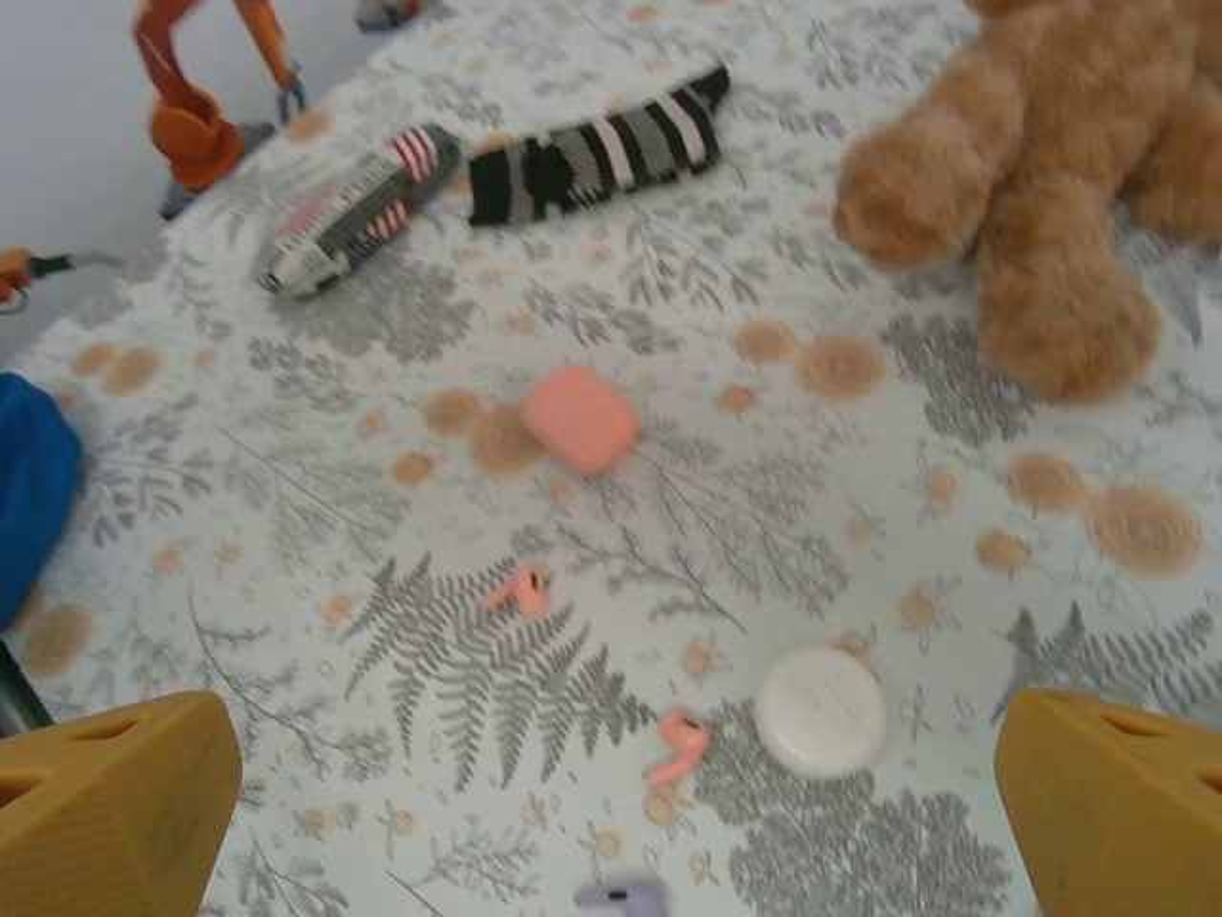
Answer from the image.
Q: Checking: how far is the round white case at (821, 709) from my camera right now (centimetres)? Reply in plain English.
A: Measured from the camera, the round white case at (821, 709) is 28.3 cm away.
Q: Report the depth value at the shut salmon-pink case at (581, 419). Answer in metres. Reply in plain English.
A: The distance between the lens and the shut salmon-pink case at (581, 419) is 0.373 m.
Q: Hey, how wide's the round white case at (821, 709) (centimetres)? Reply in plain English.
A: Side to side, the width of the round white case at (821, 709) is about 4.9 cm.
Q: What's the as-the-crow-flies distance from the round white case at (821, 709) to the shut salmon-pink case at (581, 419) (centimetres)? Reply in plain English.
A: Measured point to point, the round white case at (821, 709) and the shut salmon-pink case at (581, 419) are 17.3 cm apart.
